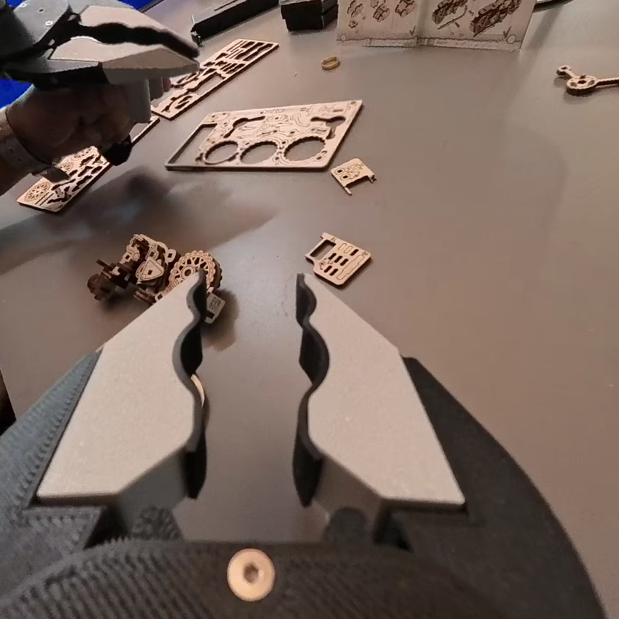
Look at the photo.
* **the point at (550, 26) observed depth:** 13 inches.
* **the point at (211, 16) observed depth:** 21 inches.
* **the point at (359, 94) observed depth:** 14 inches.
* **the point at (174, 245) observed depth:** 11 inches.
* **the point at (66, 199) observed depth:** 14 inches.
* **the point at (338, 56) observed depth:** 16 inches.
